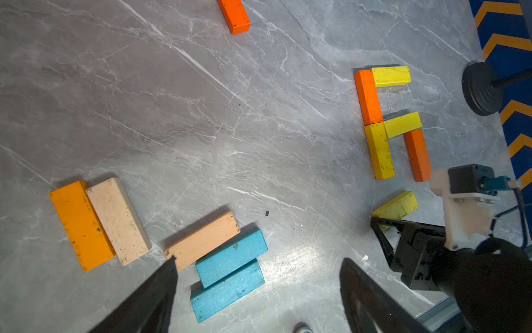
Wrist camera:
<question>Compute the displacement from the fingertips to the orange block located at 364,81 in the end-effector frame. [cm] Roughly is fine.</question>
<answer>Using the gripper's own axes, the move from the fingertips to the orange block located at 364,81 is 18 cm to the right, 6 cm up and 29 cm forward.</answer>
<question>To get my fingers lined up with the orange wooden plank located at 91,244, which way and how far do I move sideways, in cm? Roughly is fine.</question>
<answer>The horizontal offset in the image from the tool tip to the orange wooden plank located at 91,244 is 18 cm to the left.</answer>
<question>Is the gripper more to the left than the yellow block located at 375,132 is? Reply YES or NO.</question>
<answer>YES</answer>
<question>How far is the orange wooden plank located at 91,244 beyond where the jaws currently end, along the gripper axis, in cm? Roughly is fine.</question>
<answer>The fingertips would draw level with the orange wooden plank located at 91,244 after a forward move of 8 cm.</answer>
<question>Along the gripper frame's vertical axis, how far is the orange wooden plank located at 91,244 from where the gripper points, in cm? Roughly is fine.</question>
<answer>The up/down offset of the orange wooden plank located at 91,244 from the tool axis, in the tool frame, is 7 cm down.</answer>
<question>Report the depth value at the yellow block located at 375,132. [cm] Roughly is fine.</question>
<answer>From the lens, the yellow block located at 375,132 is about 32 cm away.</answer>
